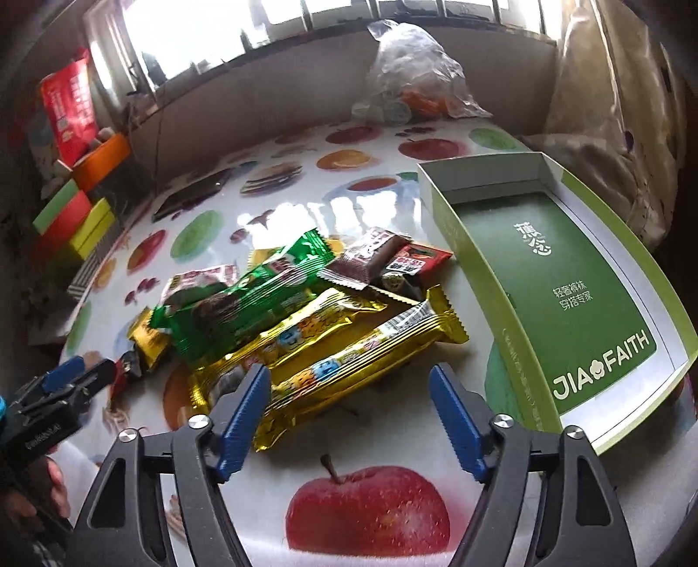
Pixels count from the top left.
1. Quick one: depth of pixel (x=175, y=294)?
Somewhere near 17.5 cm.
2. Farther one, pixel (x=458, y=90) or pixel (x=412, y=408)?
It's pixel (x=458, y=90).
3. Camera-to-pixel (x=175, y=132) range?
Somewhere near 45.7 cm.
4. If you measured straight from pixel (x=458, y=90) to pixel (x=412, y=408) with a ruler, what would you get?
My estimate is 43.5 cm.
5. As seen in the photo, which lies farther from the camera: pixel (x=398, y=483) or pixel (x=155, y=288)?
Pixel (x=155, y=288) is farther.
